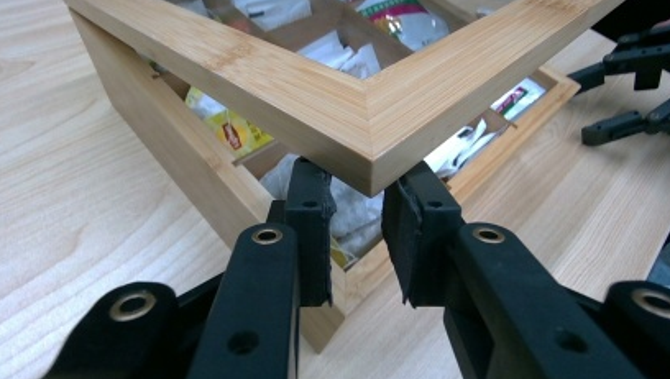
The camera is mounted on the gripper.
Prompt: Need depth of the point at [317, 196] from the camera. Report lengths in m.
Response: 0.083 m or so.

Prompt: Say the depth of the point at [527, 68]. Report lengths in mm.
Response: 125 mm, roughly.

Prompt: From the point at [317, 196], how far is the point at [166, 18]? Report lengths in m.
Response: Straight line: 0.108 m.

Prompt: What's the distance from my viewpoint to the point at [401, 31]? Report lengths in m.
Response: Estimated at 0.257 m.

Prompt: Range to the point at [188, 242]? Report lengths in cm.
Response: The camera is 20.9 cm from the point at [188, 242].

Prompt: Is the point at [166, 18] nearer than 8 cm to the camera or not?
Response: No.

